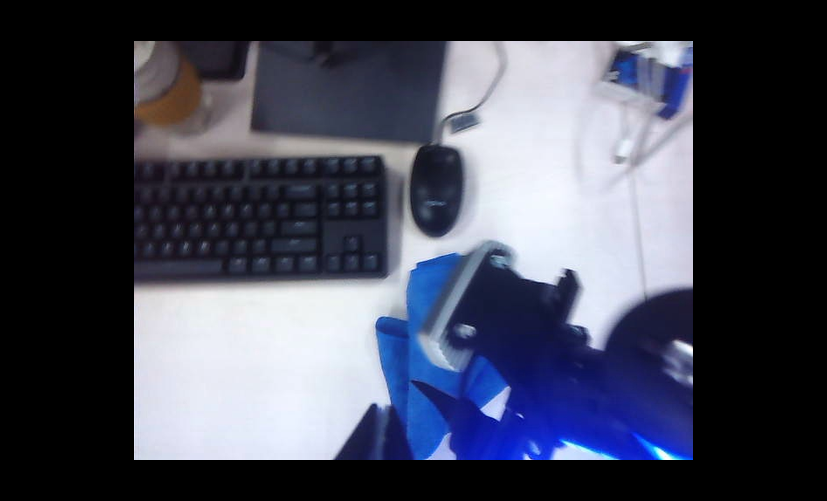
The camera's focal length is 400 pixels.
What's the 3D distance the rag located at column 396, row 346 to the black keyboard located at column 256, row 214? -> 203 millimeters
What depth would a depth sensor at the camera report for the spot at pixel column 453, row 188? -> 433 millimeters
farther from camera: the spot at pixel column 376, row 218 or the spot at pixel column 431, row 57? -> the spot at pixel column 431, row 57
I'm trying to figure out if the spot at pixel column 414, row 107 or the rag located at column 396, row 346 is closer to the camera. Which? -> the rag located at column 396, row 346
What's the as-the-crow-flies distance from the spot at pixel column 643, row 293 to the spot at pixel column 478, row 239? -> 186 millimeters
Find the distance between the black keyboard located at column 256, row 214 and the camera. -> 425 millimeters
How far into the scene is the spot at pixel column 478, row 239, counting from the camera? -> 450 millimeters
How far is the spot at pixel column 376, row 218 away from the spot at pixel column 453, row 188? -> 90 millimeters
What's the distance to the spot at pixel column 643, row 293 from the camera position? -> 431 millimeters
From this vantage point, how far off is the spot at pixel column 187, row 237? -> 424 millimeters
